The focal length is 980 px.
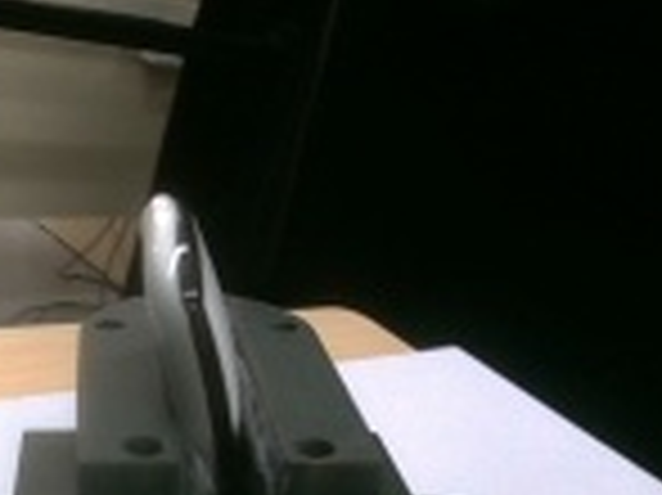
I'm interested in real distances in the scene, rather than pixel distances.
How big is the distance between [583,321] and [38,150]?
92.9cm

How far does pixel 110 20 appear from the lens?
4.101ft

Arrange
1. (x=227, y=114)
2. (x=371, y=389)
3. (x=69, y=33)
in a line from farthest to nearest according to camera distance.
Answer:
(x=227, y=114), (x=69, y=33), (x=371, y=389)

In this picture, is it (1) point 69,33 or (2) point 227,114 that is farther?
(2) point 227,114

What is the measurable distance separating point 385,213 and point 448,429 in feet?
2.937

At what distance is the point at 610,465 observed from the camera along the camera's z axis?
674 mm

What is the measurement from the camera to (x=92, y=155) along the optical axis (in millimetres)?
1761

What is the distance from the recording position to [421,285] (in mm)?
1475

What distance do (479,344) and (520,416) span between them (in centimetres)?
71.7

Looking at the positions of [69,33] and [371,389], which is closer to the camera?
[371,389]

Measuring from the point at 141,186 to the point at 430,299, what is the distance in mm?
679

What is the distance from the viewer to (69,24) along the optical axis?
120.4cm

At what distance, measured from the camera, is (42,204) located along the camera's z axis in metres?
1.731

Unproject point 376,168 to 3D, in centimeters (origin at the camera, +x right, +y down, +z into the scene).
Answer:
(5.9, -11.6, 153.0)

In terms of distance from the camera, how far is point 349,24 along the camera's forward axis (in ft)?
4.895

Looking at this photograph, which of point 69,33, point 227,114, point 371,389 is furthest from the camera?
point 227,114

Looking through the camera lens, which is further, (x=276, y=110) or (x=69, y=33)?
(x=276, y=110)

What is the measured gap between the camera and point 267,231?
5.191 ft

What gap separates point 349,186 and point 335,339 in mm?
840

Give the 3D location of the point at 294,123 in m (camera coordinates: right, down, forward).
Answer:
(-0.061, -0.189, 1.543)

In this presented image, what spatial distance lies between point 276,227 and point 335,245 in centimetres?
9.5

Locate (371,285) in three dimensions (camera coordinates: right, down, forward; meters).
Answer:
(0.054, 0.059, 1.531)

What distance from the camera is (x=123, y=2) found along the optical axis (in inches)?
52.25
